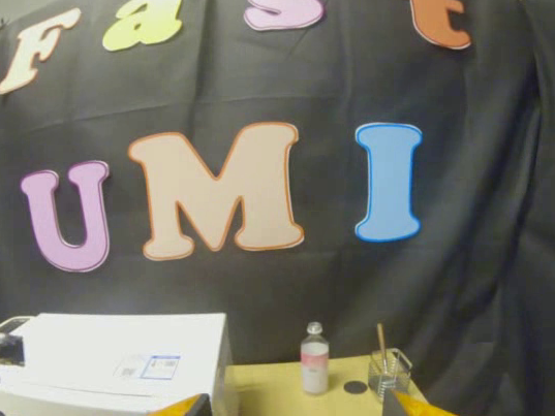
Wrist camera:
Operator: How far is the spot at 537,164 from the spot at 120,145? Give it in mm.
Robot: 1041 mm or so.
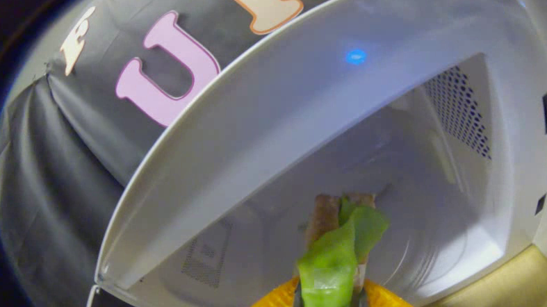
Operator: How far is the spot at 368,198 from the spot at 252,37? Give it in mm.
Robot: 440 mm or so.
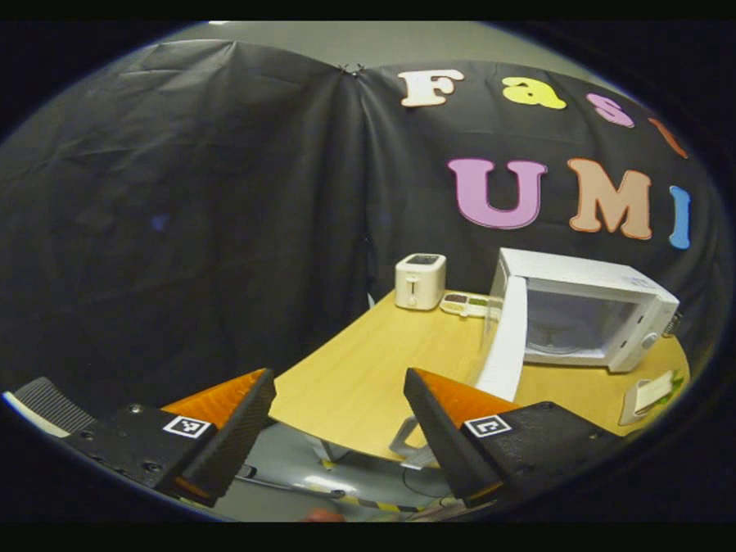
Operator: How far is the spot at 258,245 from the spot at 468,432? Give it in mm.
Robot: 653 mm or so.
